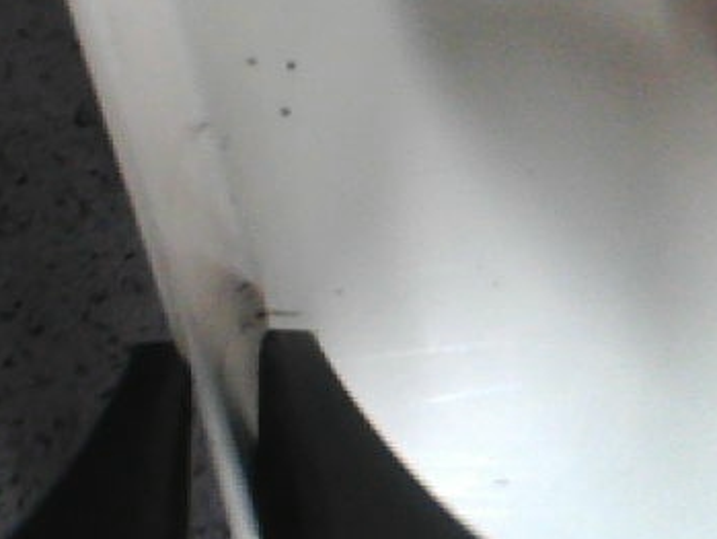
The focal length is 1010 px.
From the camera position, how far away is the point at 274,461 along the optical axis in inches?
3.79

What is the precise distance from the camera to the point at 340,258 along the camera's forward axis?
0.14 meters

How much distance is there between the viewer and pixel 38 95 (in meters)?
0.15

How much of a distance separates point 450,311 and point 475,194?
17 millimetres

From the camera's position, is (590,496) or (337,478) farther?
(590,496)

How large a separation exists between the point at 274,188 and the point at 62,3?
0.04m

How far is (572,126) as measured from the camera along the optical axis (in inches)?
5.77

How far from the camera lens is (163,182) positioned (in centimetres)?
13.9

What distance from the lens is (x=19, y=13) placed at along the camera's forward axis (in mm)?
147

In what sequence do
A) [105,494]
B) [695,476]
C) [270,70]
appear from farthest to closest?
1. [695,476]
2. [270,70]
3. [105,494]

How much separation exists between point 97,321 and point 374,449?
0.08 meters

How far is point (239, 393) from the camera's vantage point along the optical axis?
0.14 meters

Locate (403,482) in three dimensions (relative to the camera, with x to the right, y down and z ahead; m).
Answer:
(0.004, 0.018, 0.090)

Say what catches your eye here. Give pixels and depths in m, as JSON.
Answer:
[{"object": "tray", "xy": [469, 112], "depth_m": 0.144}]

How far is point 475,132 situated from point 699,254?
0.04 meters

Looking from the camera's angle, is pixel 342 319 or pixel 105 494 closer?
pixel 105 494

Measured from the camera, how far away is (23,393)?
162 millimetres

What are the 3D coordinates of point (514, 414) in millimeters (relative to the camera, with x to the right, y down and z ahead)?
(21, 20, 151)
